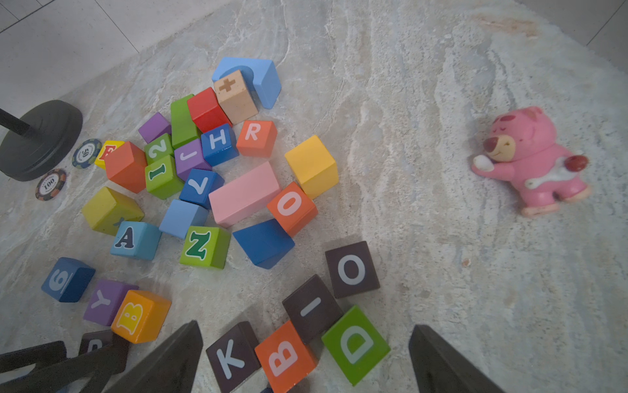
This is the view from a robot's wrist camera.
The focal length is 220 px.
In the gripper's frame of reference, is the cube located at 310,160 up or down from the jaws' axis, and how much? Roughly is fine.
4 cm up.
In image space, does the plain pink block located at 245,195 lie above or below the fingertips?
Above.
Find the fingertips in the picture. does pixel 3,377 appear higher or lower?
Lower.
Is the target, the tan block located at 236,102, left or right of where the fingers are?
Left.
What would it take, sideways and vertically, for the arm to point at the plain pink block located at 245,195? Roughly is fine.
5 cm left / 1 cm up.
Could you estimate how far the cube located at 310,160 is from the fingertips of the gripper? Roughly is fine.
11 cm.
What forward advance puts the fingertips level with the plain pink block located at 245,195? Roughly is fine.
11 cm.
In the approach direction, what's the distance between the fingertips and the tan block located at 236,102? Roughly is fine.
18 cm.
